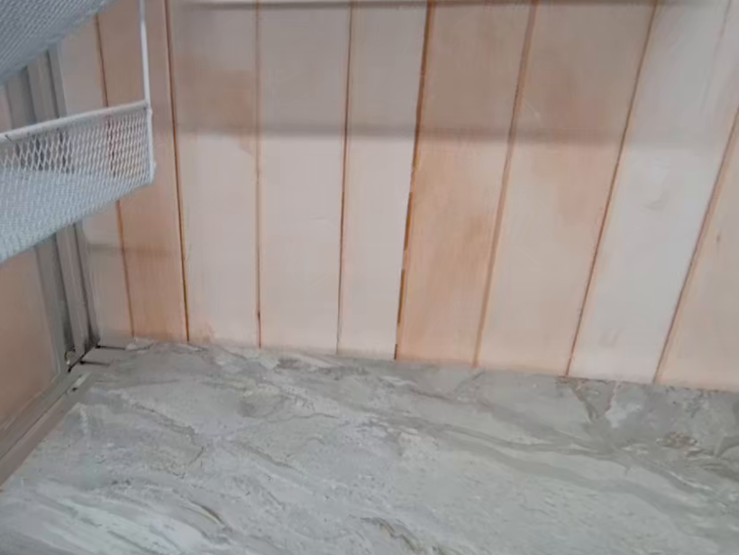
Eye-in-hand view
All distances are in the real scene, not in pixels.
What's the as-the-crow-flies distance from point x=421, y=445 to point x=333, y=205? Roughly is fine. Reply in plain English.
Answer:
Somewhere around 197 mm.
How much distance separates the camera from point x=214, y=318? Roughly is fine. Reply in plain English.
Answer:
Estimated at 520 mm.
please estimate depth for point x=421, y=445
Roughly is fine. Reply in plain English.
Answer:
Approximately 373 mm.
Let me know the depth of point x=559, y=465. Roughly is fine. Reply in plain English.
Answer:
365 mm.
